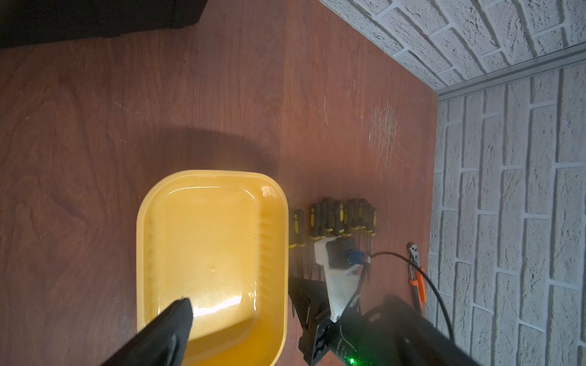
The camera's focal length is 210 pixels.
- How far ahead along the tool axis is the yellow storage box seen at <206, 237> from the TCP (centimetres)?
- The gripper's remaining advance to be level with the yellow storage box seen at <206, 237> is 15.6 centimetres.
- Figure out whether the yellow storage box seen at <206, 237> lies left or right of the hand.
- The yellow storage box seen at <206, 237> lies to the gripper's left.
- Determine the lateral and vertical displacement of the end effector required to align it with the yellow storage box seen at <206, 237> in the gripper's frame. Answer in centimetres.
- The sideways and vertical offset from the gripper's axis to the yellow storage box seen at <206, 237> is 11.2 centimetres left and 9.3 centimetres down.
